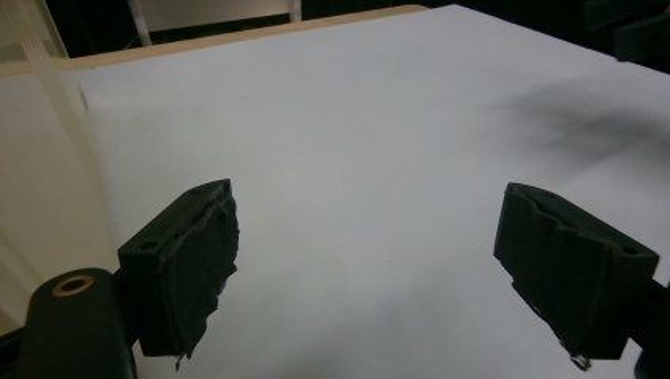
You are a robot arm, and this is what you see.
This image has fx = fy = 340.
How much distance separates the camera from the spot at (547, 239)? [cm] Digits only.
7.7
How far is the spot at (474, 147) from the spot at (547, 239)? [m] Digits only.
0.243
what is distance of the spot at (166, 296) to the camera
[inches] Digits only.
2.6
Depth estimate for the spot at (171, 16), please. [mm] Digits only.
1493
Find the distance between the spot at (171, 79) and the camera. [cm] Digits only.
38.0
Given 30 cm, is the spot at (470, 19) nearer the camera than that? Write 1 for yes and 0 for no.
0
